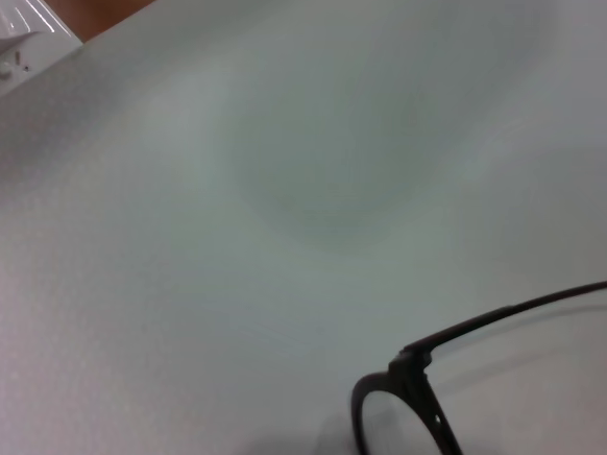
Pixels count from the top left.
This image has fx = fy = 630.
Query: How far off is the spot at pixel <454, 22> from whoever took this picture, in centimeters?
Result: approximately 24.1cm
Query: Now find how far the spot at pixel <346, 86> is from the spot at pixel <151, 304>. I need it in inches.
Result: approximately 4.2in
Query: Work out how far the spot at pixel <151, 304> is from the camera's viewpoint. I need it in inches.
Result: approximately 8.0in
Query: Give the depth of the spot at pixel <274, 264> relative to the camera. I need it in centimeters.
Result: approximately 21.6cm
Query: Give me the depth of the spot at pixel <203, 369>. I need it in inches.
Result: approximately 7.9in
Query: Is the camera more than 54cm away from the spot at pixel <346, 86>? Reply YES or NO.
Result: NO
